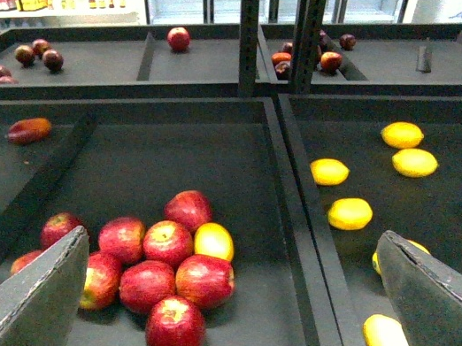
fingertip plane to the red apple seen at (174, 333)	18.9 cm
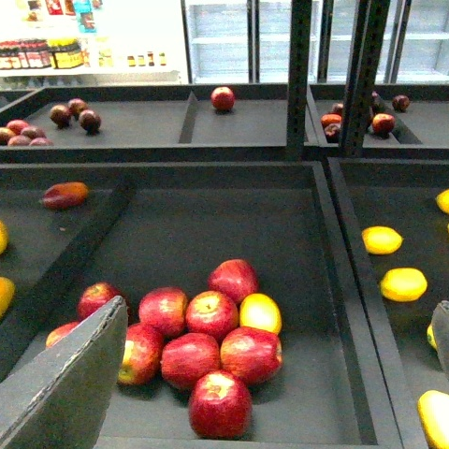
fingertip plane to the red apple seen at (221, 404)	19.7 cm
